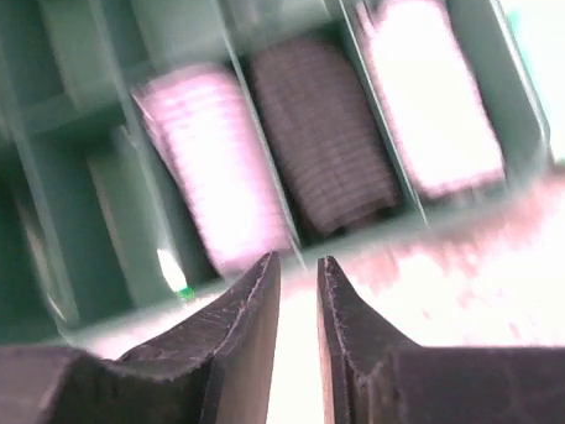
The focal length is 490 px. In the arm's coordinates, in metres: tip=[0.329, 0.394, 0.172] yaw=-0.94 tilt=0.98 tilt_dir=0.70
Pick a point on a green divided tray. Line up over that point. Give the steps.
Green divided tray: pixel (50, 220)
Where the gripper would land: (332, 262)
Gap right in the image ≈ -0.142 m
Gap up in the image ≈ 0.021 m
Image right, in the arm's axes = (cos(yaw), sin(yaw)) = (cos(-0.94), sin(-0.94)) = (0.590, -0.808)
Image up, in the arm's axes = (-sin(yaw), cos(yaw)) = (0.808, 0.590)
Move = gap right × image right + gap up × image up = -0.142 × (0.590, -0.808) + 0.021 × (0.808, 0.590) = (-0.067, 0.127) m
Target = tip + move = (0.329, 0.394) + (-0.067, 0.127) = (0.262, 0.521) m
Distance to move = √((-0.067)² + 0.127²) = 0.144 m
Lined up already (within 0.02 m)? 0.144 ≥ 0.02, so no
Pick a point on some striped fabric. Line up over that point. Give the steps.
Striped fabric: pixel (198, 119)
Where the gripper would land: (332, 262)
Gap right in the image ≈ -0.064 m
Gap up in the image ≈ 0.072 m
Image right, in the arm's axes = (cos(yaw), sin(yaw)) = (cos(-0.94), sin(-0.94)) = (0.590, -0.808)
Image up, in the arm's axes = (-sin(yaw), cos(yaw)) = (0.808, 0.590)
Move = gap right × image right + gap up × image up = -0.064 × (0.590, -0.808) + 0.072 × (0.808, 0.590) = (0.020, 0.094) m
Target = tip + move = (0.329, 0.394) + (0.020, 0.094) = (0.349, 0.488) m
Distance to move = √(0.020² + 0.094²) = 0.096 m
Lined up already (within 0.02 m)? 0.096 ≥ 0.02, so no
